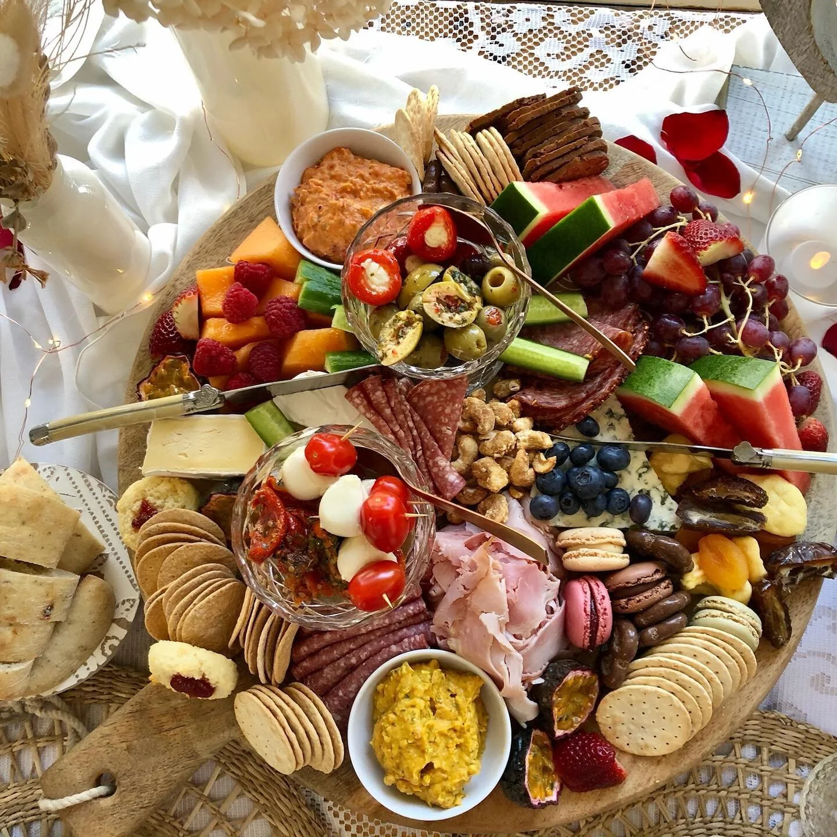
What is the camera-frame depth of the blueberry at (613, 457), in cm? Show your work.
Edge pixels: (596, 458), (630, 458)
Real size parallel to the image plane ≈ 2.1 cm
Size in pixels = 630 − 596 = 34 px
Focal length ≈ 830 px
Depth = focal length × real size ÷ size in pixels = 830 × 2.1 ÷ 34 = 51.3 cm
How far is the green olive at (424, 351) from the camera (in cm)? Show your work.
Edge pixels: (406, 358), (447, 358)
Real size parallel to the image plane ≈ 2.4 cm
Size in pixels = 447 − 406 = 41 px
Depth = focal length × real size ÷ size in pixels = 830 × 2.4 ÷ 41 = 48.6 cm
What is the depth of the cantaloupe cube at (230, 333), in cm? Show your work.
Edge pixels: (201, 334), (269, 332)
Real size parallel to the image plane ≈ 4.3 cm
Size in pixels = √((269 − 201)² + (334 − 332)²) = 68 px
Depth = focal length × real size ÷ size in pixels = 830 × 4.3 ÷ 68 = 52.5 cm
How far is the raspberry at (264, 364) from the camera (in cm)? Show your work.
Edge pixels: (264, 341), (264, 382)
Real size parallel to the image plane ≈ 2.6 cm
Size in pixels = 382 − 341 = 41 px
Depth = focal length × real size ÷ size in pixels = 830 × 2.6 ÷ 41 = 52.6 cm
